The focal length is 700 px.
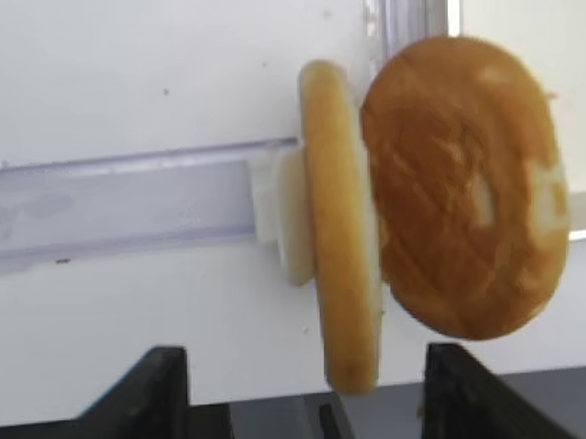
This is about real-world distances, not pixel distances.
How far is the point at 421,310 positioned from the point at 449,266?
23 mm

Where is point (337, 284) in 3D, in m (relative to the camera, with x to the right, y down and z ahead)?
(0.010, 0.015, 0.164)

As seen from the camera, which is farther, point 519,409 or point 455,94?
point 455,94

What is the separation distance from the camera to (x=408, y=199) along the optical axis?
0.21 metres

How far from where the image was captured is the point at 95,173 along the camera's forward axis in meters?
0.25

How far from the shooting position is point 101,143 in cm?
25.1

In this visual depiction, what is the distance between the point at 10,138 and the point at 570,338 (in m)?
0.22

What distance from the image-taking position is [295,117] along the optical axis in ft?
0.83

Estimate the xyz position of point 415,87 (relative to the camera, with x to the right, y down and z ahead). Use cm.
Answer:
(3.5, -3.8, 20.2)

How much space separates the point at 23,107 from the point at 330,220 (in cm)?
13.8

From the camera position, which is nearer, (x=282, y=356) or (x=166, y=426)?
(x=166, y=426)

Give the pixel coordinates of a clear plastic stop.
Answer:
[100,203]

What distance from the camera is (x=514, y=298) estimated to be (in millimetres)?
186

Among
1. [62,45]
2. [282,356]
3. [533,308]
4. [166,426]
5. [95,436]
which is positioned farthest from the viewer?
[282,356]

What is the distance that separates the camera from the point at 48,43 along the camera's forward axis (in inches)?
9.54

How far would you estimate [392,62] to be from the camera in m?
0.21

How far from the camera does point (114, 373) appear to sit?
27.2 cm

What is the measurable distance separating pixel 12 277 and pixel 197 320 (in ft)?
0.23
